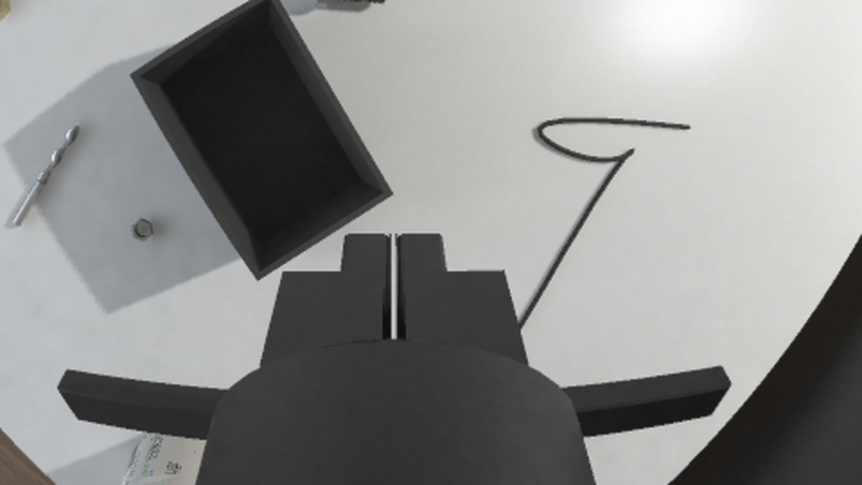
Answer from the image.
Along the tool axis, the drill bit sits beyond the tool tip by 9 centimeters.
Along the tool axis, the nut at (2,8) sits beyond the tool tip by 11 centimeters.
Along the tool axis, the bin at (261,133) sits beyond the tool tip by 12 centimeters.
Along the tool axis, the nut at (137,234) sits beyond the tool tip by 8 centimeters.
